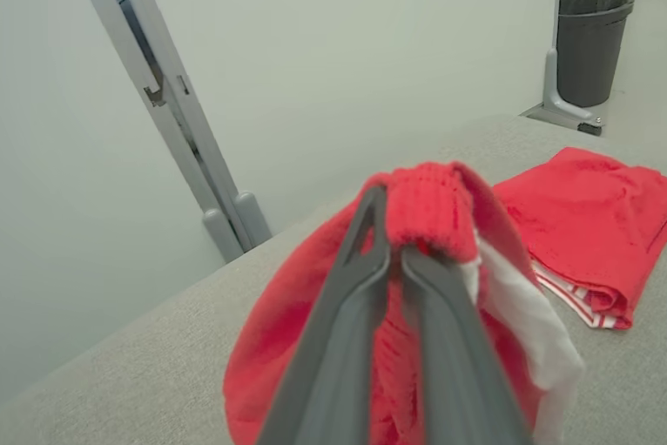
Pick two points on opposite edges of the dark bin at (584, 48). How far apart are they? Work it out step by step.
Actual span: about 19.5 cm
Edge pixels: (556, 47), (619, 51)
Span in the image = sqrt((619 - 556)^2 + (51 - 47)^2) = 63 px
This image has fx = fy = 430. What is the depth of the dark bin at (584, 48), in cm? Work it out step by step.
Depth = focal length * actual span / span in the image = 430 * 19.5 / 63 = 133.1 cm
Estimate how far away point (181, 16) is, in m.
0.68
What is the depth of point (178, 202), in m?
0.79
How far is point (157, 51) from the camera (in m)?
0.68
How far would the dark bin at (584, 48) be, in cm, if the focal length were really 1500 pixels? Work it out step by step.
Depth = focal length * actual span / span in the image = 1500 * 19.5 / 63 = 464.3 cm
